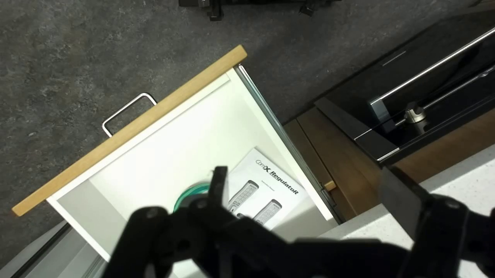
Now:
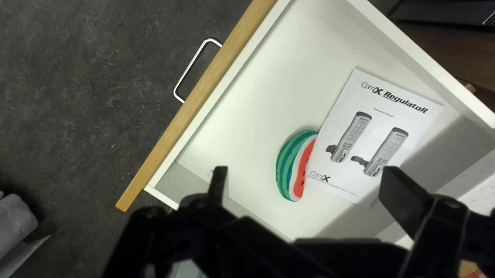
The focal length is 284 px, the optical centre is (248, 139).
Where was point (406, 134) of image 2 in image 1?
[280, 206]
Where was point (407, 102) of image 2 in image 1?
[285, 183]
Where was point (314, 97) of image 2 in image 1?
[219, 160]
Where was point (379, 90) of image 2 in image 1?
[267, 168]
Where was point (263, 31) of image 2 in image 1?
[186, 106]
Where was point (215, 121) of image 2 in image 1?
[134, 155]
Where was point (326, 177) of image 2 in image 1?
hidden
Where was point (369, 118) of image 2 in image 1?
[257, 187]
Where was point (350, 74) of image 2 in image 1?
[249, 151]
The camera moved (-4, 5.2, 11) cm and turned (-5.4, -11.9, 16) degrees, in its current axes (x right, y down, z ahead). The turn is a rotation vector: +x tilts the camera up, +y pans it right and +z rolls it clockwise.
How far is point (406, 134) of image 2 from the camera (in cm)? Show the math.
Match in image 1: (280, 206)
Lens distortion: small
Corrected for the turn = (280, 206) rotated by (5.4, 11.9, -16) degrees = (355, 161)
Disparity in x = 355 - 406 = -51 px
Pixels from centre = 355 - 248 = 107 px
Depth = (focal length * move right - pixels from centre * move ahead) / disparity = (284 * (-4) - 107 * 11) / (-51) = (-1136 - 1177) / (-51) = -2313 / (-51) = 45.4 cm
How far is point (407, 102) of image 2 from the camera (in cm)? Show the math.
Match in image 1: (285, 183)
Lens distortion: small
Corrected for the turn = (285, 183) rotated by (5.4, 11.9, -16) degrees = (354, 137)
Disparity in x = 354 - 407 = -53 px
Pixels from centre = 354 - 248 = 106 px
Depth = (focal length * move right - pixels from centre * move ahead) / disparity = (284 * (-4) - 106 * 11) / (-53) = (-1136 - 1166) / (-53) = -2302 / (-53) = 43.4 cm
